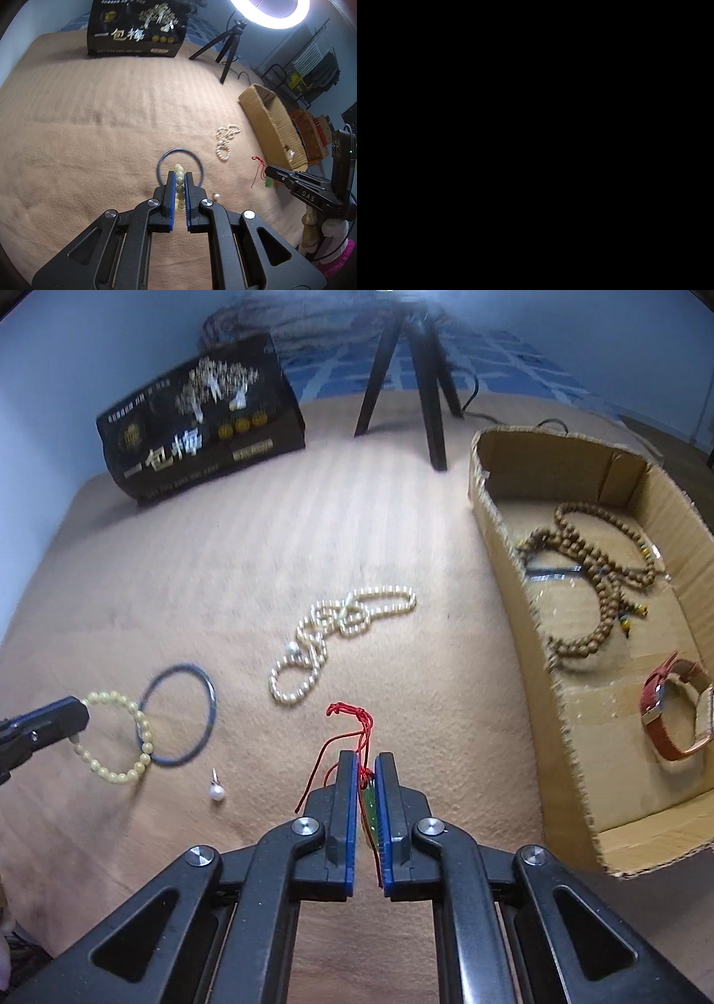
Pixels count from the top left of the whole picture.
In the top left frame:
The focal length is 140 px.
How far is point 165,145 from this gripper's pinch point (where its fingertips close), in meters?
0.080

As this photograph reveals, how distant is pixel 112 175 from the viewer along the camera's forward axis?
0.512ft

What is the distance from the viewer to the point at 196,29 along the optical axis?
656 mm

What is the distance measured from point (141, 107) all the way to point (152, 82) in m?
0.074

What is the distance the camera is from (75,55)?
0.212 m

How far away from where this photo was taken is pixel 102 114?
18.6 cm

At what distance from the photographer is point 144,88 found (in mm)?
240

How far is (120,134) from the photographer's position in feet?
0.604

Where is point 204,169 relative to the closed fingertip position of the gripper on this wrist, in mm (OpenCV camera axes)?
(40, 11, 78)

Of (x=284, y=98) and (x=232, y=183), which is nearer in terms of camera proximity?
(x=232, y=183)

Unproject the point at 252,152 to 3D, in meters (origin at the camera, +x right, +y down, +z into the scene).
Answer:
(0.163, 0.026, 0.273)

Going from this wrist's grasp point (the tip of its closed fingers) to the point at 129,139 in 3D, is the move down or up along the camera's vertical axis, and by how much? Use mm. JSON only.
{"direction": "up", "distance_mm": 35}

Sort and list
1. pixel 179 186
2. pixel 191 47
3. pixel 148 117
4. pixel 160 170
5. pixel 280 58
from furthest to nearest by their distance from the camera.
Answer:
pixel 280 58 → pixel 191 47 → pixel 148 117 → pixel 160 170 → pixel 179 186

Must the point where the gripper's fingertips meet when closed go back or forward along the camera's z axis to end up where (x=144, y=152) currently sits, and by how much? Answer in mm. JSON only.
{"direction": "forward", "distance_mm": 55}

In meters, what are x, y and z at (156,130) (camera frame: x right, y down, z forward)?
(-0.034, -0.015, 0.209)

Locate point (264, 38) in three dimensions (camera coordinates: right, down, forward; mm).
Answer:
(1209, -1431, 1227)

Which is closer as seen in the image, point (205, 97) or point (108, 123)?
point (108, 123)

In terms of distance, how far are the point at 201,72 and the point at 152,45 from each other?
0.153 m

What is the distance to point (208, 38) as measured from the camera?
0.624 meters

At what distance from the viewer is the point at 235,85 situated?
0.392 metres

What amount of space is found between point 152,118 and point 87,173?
0.423 ft

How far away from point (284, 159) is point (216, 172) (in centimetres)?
16.2

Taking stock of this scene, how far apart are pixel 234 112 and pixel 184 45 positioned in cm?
30.0

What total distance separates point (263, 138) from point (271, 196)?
138mm

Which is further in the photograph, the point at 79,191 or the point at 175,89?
the point at 175,89

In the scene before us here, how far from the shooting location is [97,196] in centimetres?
13.7

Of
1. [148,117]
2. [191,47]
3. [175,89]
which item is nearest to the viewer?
[148,117]
